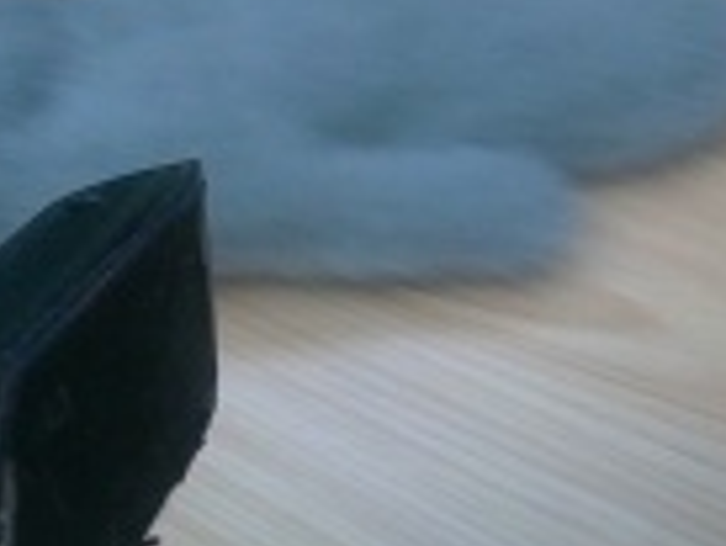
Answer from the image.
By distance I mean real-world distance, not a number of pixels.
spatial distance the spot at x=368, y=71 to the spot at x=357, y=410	7.4cm
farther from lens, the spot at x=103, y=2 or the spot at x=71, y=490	The spot at x=103, y=2
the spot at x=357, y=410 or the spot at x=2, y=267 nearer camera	The spot at x=2, y=267
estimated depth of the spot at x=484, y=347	24.3cm
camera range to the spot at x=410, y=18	25.9cm
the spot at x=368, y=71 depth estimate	25.6cm
